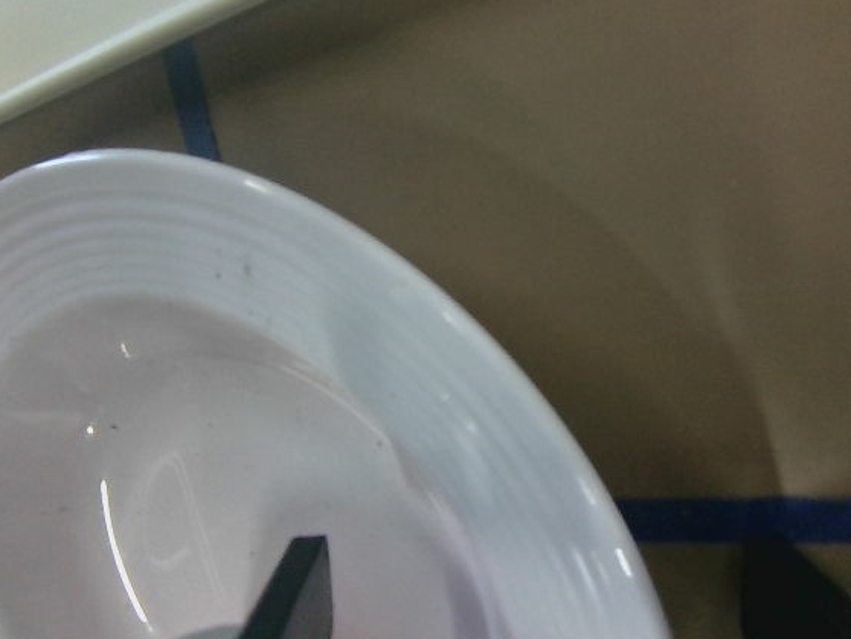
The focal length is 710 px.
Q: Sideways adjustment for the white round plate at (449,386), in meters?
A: 0.017 meters to the left
